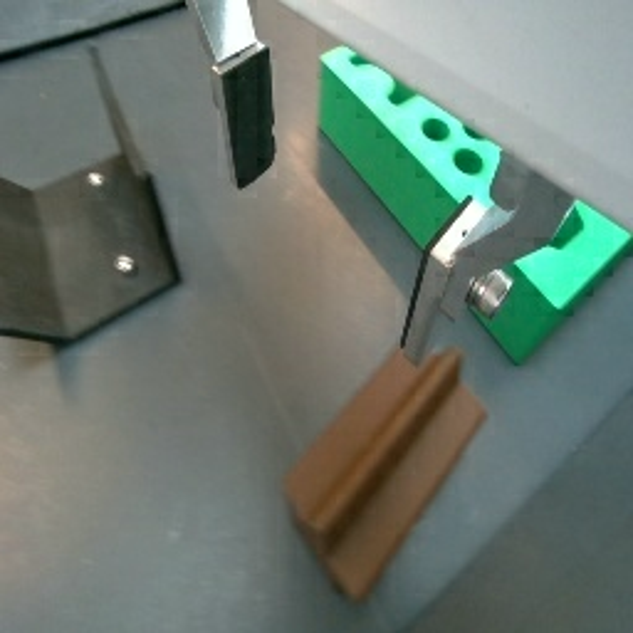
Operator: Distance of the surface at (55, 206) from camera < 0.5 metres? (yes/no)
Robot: Yes
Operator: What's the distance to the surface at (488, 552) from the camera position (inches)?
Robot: 7.7 inches, roughly.
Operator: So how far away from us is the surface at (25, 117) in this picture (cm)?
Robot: Somewhere near 34.8 centimetres.
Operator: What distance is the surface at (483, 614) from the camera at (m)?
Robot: Around 0.172 metres.
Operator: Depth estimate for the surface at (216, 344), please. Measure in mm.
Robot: It's roughly 255 millimetres from the lens.
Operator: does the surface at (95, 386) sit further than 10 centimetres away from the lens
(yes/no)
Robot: Yes
